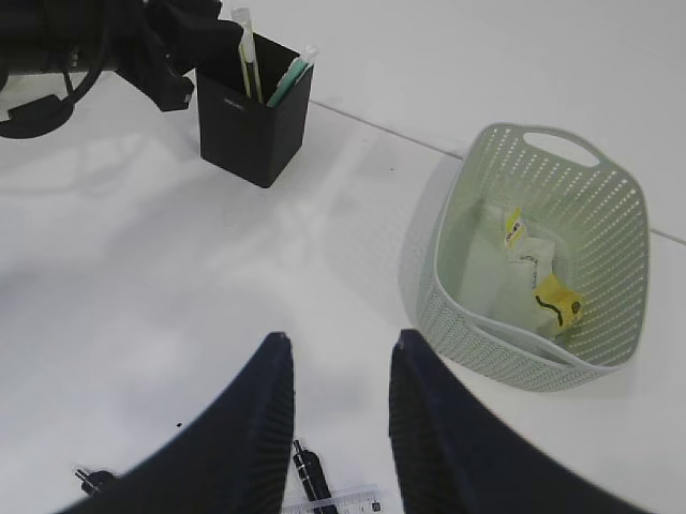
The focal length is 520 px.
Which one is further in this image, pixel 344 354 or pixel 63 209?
pixel 63 209

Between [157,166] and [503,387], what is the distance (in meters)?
0.358

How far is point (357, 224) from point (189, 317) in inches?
6.71

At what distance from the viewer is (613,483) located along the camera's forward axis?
38.8 centimetres

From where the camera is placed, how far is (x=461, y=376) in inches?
16.45

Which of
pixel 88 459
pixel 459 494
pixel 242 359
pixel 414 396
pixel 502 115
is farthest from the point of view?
pixel 502 115

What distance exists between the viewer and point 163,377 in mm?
379

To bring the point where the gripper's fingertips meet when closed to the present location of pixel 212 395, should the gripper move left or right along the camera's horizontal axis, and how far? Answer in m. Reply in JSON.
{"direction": "left", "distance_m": 0.093}

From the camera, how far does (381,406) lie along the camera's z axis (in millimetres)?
392

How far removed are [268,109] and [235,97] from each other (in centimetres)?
3.1

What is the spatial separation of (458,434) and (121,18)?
0.321 meters

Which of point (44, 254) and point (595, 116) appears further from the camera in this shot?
point (595, 116)

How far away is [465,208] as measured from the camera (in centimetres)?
51.2

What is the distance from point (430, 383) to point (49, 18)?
12.08 inches

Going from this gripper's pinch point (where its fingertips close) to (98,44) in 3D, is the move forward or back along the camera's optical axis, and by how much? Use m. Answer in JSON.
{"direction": "forward", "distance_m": 0.193}

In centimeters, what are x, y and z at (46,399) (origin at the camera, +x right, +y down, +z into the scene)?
(-20.2, 11.1, 35.9)

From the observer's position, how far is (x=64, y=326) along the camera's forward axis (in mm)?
390

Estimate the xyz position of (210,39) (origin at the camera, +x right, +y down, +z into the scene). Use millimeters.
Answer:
(-88, -130, 349)

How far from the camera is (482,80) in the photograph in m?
0.640

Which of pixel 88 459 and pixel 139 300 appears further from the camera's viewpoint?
pixel 139 300

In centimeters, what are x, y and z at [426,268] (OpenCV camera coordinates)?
(6.3, 2.5, 40.8)

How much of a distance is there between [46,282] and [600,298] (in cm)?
44.0

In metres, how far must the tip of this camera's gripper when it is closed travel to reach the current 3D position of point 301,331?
0.301

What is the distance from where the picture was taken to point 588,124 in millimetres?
622

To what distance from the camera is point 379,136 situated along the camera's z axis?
0.558 meters

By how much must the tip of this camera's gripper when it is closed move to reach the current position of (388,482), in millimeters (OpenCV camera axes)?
(31, 143, 241)

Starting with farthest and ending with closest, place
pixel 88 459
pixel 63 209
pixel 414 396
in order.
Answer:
pixel 63 209 > pixel 88 459 > pixel 414 396
